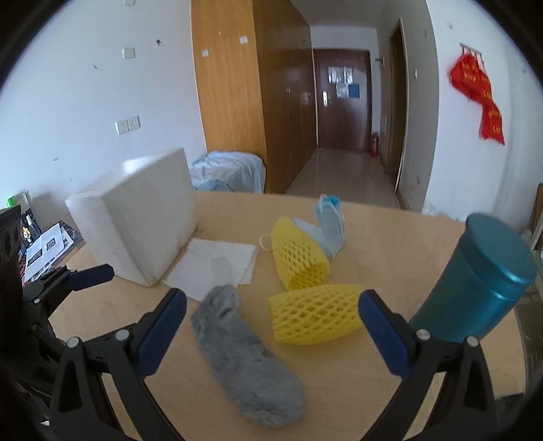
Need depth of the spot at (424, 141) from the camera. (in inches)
46.2 inches
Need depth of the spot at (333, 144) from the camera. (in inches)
141.1 inches
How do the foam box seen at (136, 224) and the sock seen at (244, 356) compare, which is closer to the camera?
The sock
